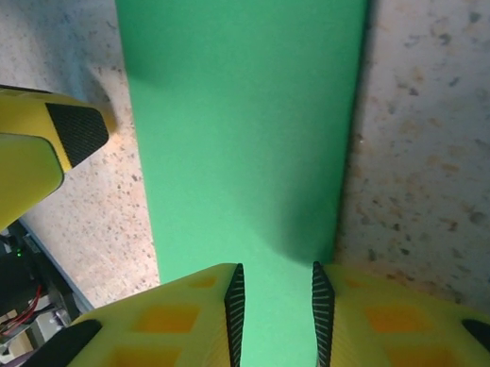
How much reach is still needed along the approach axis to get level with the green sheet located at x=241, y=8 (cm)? roughly 2.4 centimeters
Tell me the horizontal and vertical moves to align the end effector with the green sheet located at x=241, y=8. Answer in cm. 0.9 centimeters left, 6.3 centimeters up
